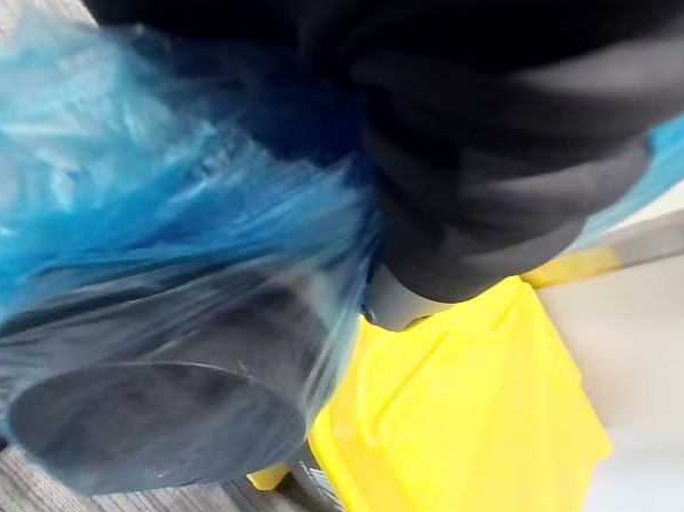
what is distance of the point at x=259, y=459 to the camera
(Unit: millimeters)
Roughly 116 mm.

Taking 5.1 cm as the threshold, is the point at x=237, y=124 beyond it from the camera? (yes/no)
Yes.

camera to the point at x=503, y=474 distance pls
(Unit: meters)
About 0.263 m from the camera.

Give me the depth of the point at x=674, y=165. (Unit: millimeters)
189 mm.

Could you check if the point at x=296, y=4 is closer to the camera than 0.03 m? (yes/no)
No.

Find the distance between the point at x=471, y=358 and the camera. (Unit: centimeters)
It's roughly 28.2 cm from the lens.

